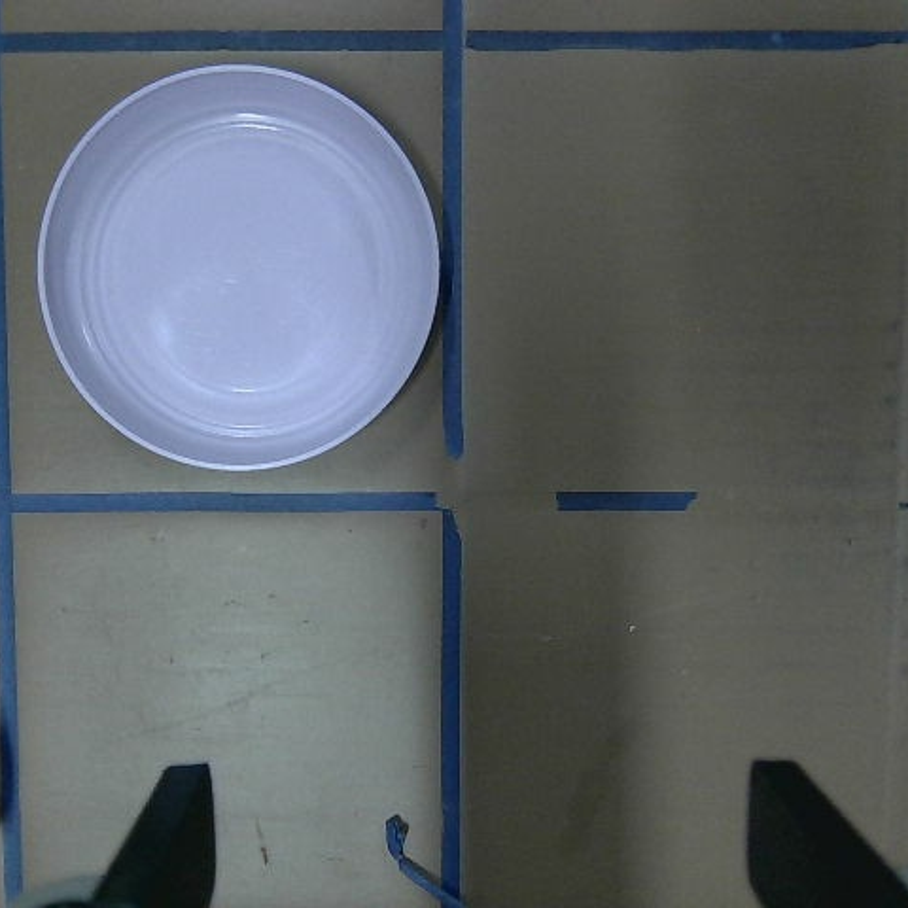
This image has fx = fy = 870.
**In the direction the gripper is pointing, how far off is the plate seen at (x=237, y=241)?
[1] 31.0 cm
[2] 63.6 cm**
[1]

**Sideways move to line up with the plate, please.
[1] left by 10.6 cm
[2] right by 10.6 cm**
[1]

